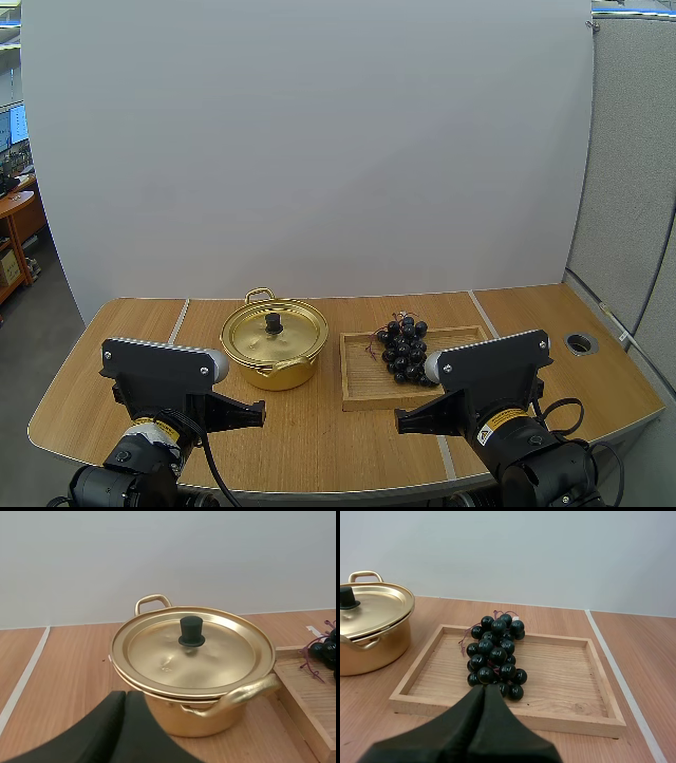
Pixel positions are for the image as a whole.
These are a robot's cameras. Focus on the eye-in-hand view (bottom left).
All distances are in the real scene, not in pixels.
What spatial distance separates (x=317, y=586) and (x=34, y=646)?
0.502 metres

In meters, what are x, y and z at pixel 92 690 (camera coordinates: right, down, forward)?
(-0.094, 0.067, 0.337)

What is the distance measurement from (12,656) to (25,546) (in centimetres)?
17.1

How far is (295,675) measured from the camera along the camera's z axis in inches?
13.65

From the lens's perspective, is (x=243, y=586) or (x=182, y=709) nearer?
(x=182, y=709)

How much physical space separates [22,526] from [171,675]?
32.8cm

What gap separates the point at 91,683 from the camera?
0.349 m

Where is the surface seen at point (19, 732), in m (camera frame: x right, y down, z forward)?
(-0.157, 0.101, 0.280)

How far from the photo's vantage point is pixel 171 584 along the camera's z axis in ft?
1.536

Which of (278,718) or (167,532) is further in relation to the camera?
(167,532)

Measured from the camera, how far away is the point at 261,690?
0.210m

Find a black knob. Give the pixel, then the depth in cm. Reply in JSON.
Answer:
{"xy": [191, 630], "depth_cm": 27.6}

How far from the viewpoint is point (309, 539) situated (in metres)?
0.456

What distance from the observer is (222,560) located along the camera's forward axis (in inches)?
18.01

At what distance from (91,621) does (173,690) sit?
0.302m

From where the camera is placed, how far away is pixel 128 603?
1.565 feet

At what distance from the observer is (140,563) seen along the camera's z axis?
0.443 metres
